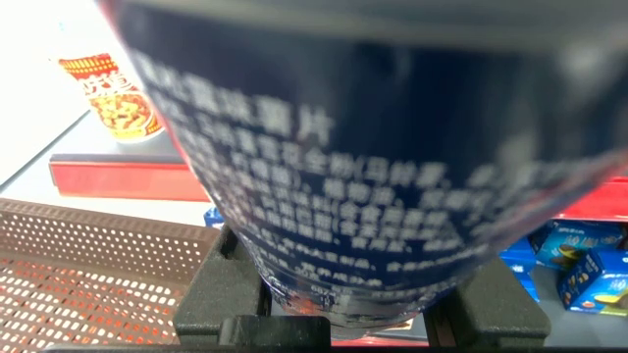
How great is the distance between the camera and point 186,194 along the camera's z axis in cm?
35.1

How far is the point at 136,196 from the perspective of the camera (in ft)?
1.21
